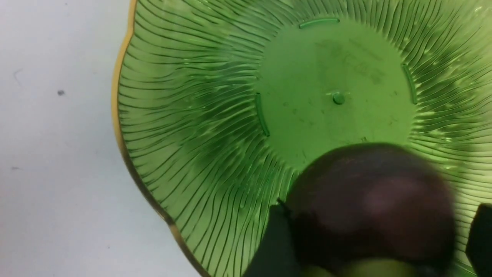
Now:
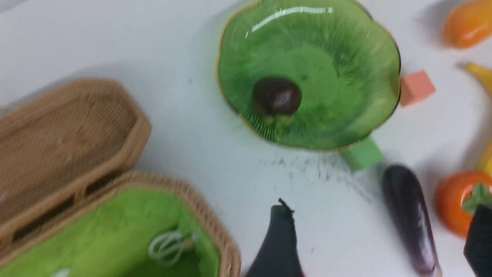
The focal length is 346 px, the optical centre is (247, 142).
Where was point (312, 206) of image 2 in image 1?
out of view
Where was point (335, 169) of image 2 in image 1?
out of view
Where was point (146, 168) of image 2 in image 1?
out of view
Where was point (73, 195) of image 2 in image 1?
out of view
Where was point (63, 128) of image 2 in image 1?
out of view
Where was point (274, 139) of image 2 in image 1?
hidden
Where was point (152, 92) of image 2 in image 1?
out of view
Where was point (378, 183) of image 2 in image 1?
out of view
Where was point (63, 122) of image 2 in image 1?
out of view
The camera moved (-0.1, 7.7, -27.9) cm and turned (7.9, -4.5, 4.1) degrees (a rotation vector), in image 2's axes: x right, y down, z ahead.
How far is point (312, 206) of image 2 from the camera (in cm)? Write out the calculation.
In image 1: out of view, so can't triangulate
Estimated depth ≈ 45.7 cm
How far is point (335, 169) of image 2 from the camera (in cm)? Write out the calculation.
In image 1: out of view, so can't triangulate
Estimated depth ≈ 47.5 cm
